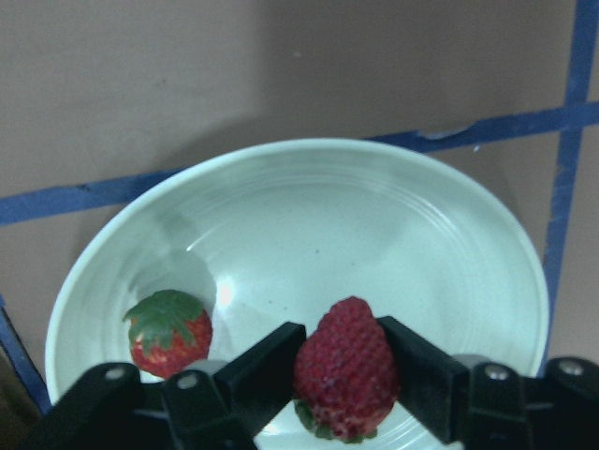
The distance from the camera to point (243, 305) comes out to 176 mm.
Comparing point (260, 148) with point (419, 217), the object at greater depth is point (419, 217).
The photo places point (249, 284) at a depth of 173 mm.
The distance between the lens and point (47, 82) is 138 mm.
As far as I can tell, point (61, 242) is 161 mm from the camera.
